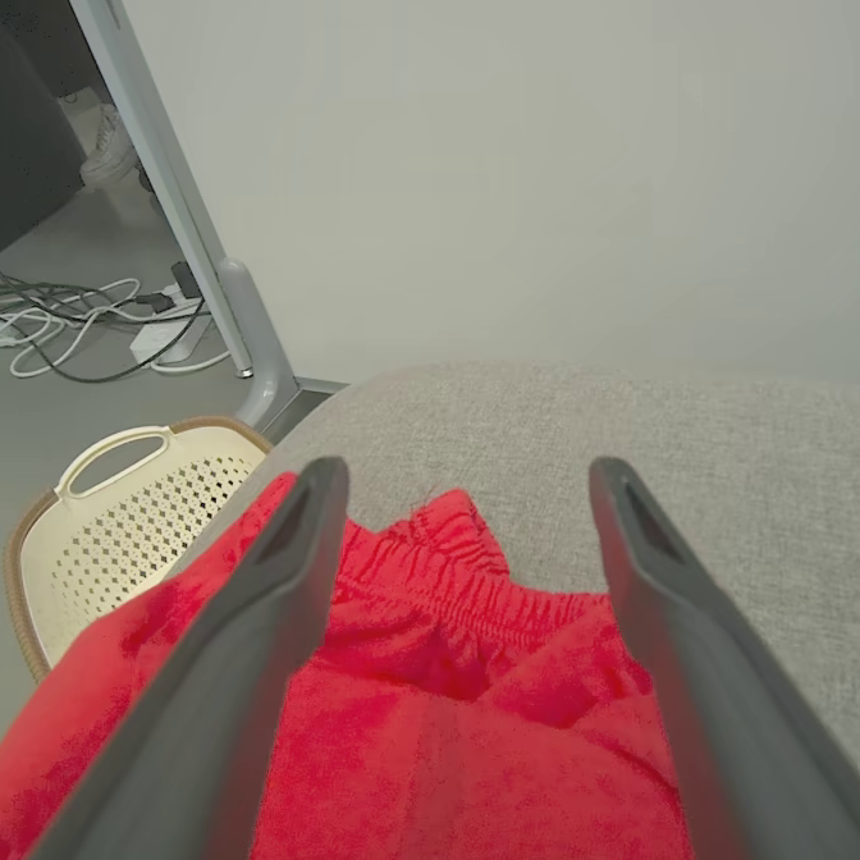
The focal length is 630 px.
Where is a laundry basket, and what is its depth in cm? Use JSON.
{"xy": [99, 539], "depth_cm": 62.3}
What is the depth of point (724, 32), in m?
0.403
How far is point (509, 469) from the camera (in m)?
0.248
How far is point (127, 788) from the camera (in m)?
0.055
